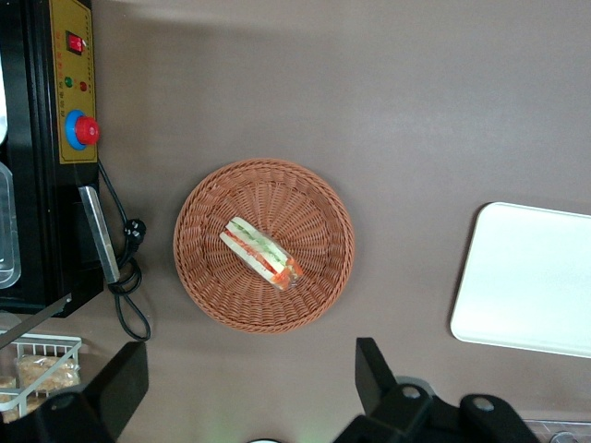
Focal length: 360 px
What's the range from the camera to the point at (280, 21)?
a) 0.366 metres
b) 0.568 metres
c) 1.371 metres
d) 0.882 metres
b)
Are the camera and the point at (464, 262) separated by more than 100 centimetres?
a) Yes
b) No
b)
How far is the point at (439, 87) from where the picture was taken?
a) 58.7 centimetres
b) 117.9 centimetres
a)
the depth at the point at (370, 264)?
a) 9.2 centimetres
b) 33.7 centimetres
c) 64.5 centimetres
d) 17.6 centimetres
c)
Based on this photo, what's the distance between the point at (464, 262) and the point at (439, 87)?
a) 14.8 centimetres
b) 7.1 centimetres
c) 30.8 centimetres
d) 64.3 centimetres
c)
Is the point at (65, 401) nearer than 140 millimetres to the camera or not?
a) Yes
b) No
a)
